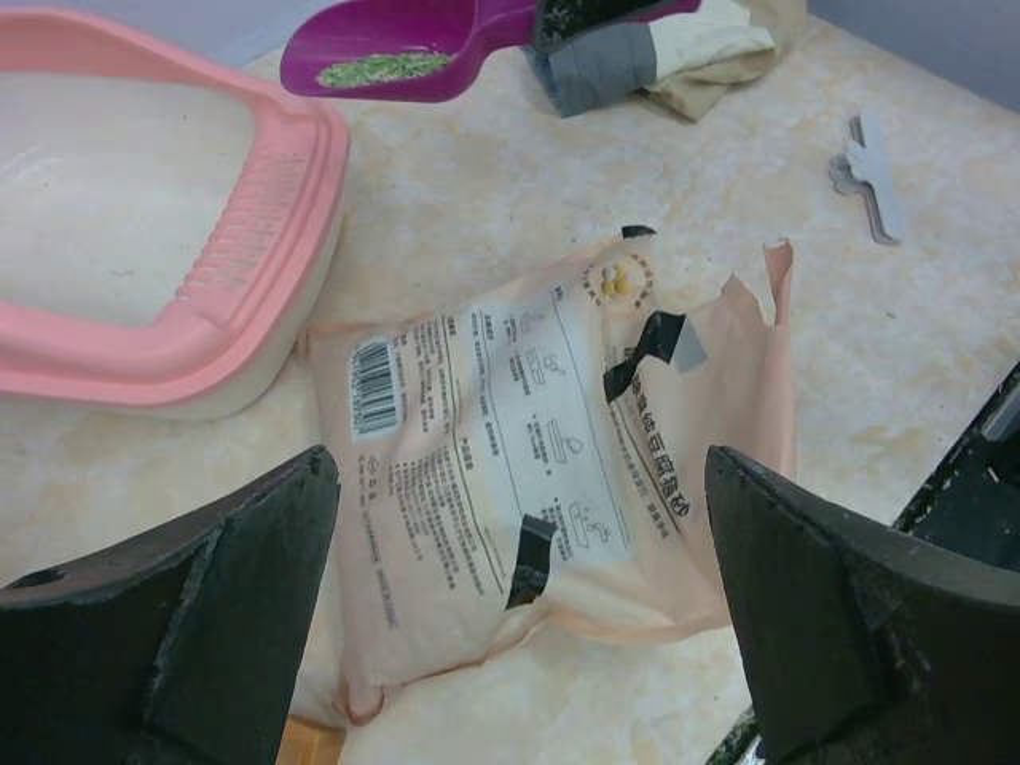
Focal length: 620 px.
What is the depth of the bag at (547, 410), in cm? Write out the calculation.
True span ≈ 21.9 cm
Opposite edges: (514, 281), (608, 639)
Span in the image = √((608 − 514)² + (639 − 281)²) = 370 px
Distance from the camera = focal length × true span / span in the image = 620 × 21.9 / 370 = 36.7 cm
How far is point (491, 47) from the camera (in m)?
0.322
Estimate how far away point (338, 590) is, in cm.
38.0
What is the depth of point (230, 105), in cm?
47.2
